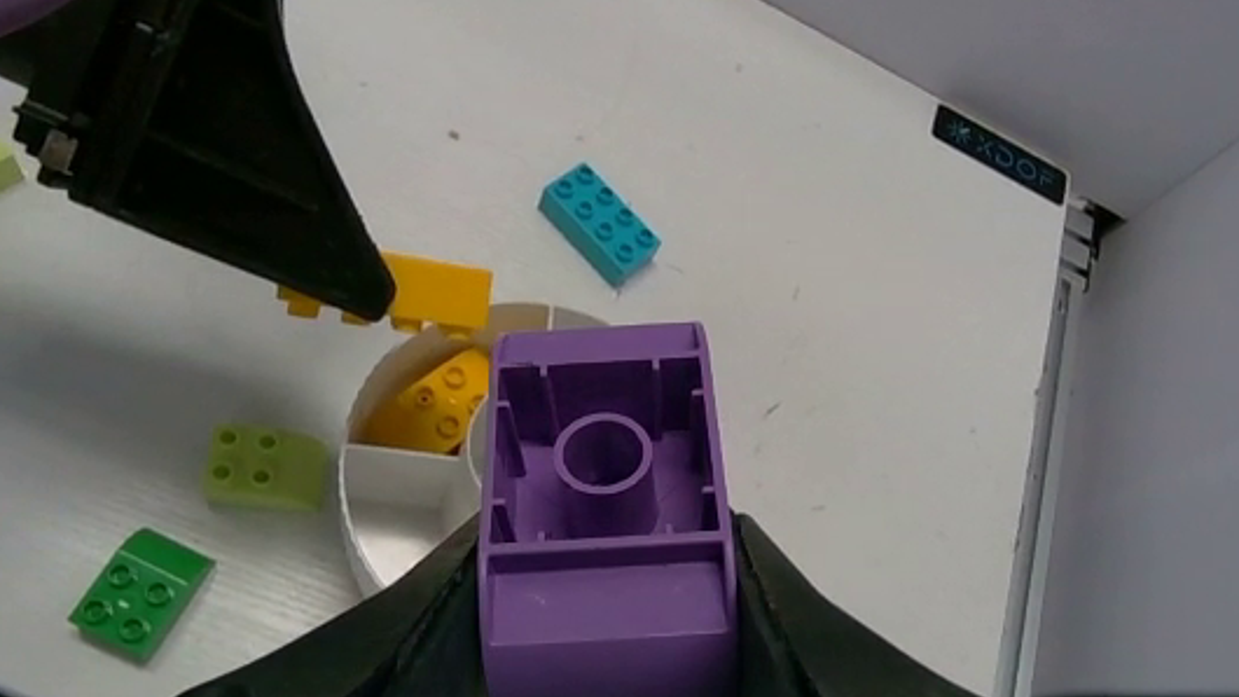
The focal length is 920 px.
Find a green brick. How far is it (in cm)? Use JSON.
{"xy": [150, 581], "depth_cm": 37.0}
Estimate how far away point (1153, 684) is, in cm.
46.6
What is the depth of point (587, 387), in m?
0.14
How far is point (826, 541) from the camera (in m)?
0.49
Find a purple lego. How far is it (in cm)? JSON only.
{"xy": [606, 548], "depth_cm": 11.3}
